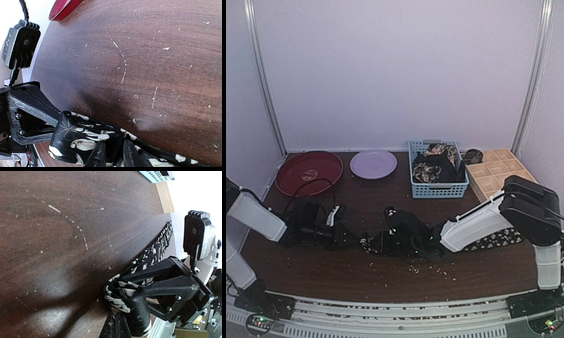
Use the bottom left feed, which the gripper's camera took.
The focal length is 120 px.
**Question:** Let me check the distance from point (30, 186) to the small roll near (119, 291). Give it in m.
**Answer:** Between point (30, 186) and the small roll near (119, 291), the distance is 0.117 m.

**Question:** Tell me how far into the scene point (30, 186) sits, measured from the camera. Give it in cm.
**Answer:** In camera coordinates, point (30, 186) has a depth of 6.1 cm.

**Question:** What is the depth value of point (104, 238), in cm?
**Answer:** In this image, the depth of point (104, 238) is roughly 13.0 cm.

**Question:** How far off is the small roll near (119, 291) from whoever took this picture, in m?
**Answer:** Relative to the camera, the small roll near (119, 291) sits at a depth of 0.103 m.

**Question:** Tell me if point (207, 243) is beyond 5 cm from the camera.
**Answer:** yes

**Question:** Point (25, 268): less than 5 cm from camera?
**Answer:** no

